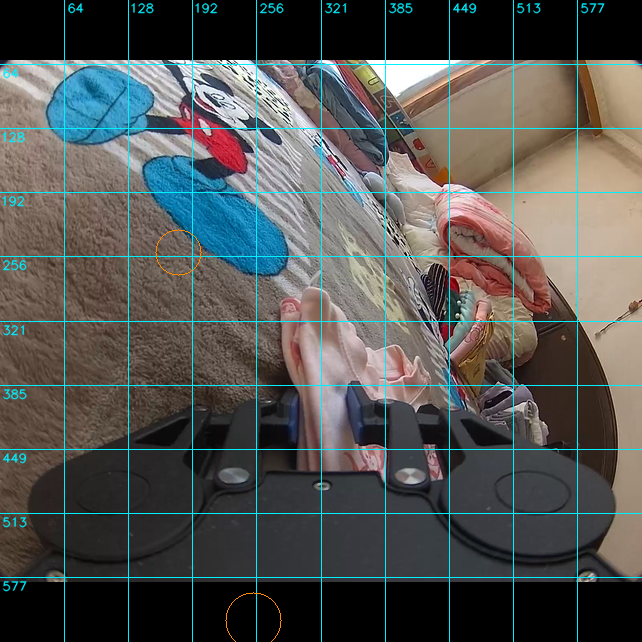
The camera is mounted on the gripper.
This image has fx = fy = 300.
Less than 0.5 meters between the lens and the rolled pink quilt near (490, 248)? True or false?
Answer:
false
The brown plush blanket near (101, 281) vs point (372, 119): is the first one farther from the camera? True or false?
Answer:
false
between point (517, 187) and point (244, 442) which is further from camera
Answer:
point (517, 187)
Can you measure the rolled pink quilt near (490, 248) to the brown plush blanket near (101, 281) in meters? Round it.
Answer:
1.14 meters
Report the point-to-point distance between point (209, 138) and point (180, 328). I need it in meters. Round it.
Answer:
0.18 meters
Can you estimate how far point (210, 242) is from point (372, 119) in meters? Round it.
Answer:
1.32 meters
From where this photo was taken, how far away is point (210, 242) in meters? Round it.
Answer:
0.14 meters
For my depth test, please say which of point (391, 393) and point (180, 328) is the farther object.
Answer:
point (391, 393)
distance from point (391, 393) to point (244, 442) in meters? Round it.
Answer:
0.13 meters
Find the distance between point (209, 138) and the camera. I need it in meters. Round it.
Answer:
0.19 meters
